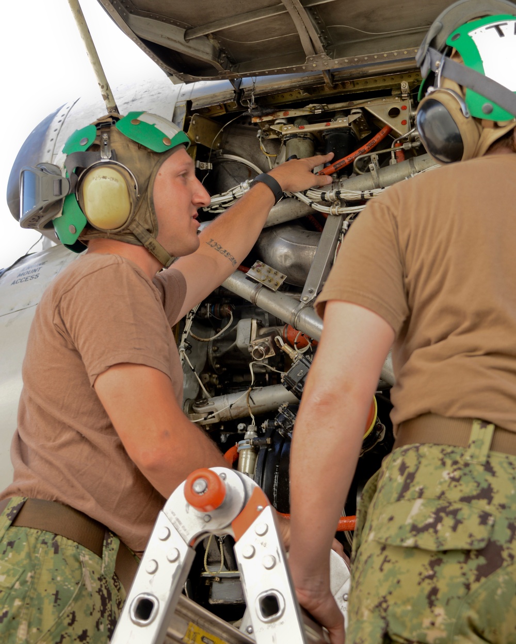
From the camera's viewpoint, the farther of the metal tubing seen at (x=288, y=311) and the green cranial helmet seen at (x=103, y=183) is the metal tubing.
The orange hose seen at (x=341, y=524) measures three centimetres across.
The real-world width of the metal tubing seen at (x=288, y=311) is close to five centimetres.
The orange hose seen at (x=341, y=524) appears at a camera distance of one hundred eighty centimetres.
